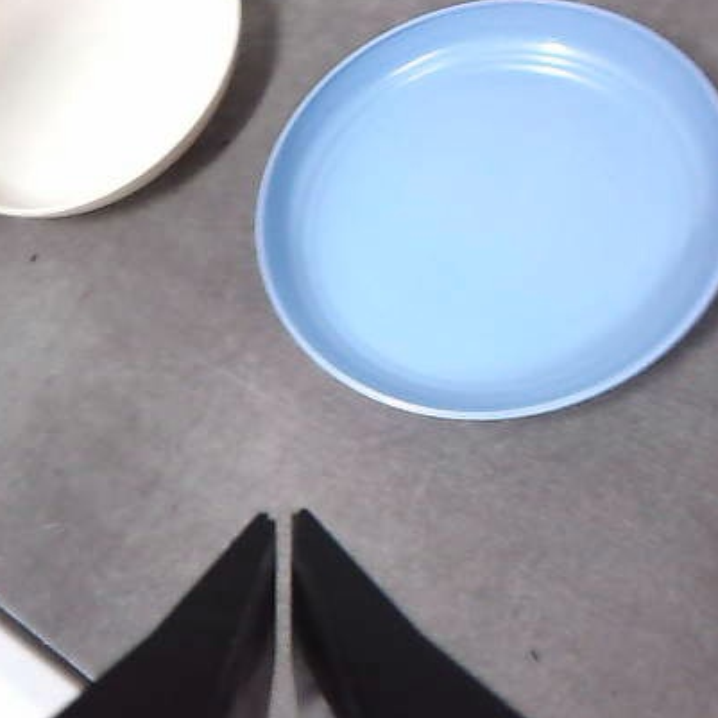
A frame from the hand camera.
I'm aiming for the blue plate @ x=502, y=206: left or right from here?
That's right.
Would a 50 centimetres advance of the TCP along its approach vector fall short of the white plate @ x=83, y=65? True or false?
False.
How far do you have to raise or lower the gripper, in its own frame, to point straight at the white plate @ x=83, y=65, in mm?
Move 53 millimetres up.
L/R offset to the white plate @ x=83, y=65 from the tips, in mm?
114 millimetres to the left, more or less.
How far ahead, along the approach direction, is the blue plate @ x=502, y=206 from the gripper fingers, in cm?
Something like 25.7 centimetres.
